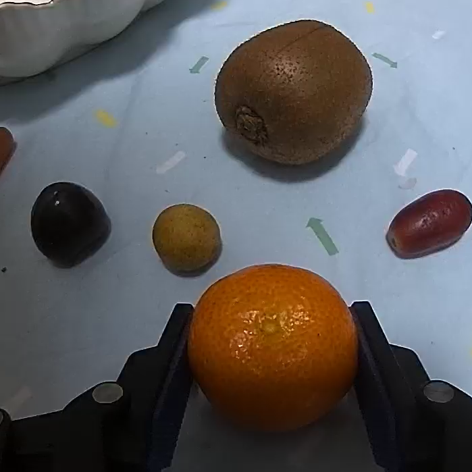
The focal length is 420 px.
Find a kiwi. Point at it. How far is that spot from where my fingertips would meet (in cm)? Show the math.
Where the fingertips would meet: at (273, 319), depth: about 12.9 cm
Kiwi: at (292, 88), depth: about 13.3 cm
Ahead = object depth - fingertip depth = 13.3 - 12.9 = 0.4 cm
Right of the fingertips: about 0.6 cm
Down from the fingertips: about -7.5 cm
Straight-line distance = sqrt(ahead^2 + right^2 + down^2) = sqrt(0.4^2 + 0.6^2 + (-7.5)^2) = 7.5 cm
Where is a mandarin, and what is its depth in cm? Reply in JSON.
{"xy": [273, 341], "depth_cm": 9.0}
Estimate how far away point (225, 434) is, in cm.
10.7
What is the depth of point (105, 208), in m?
0.157
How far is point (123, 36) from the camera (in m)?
0.228
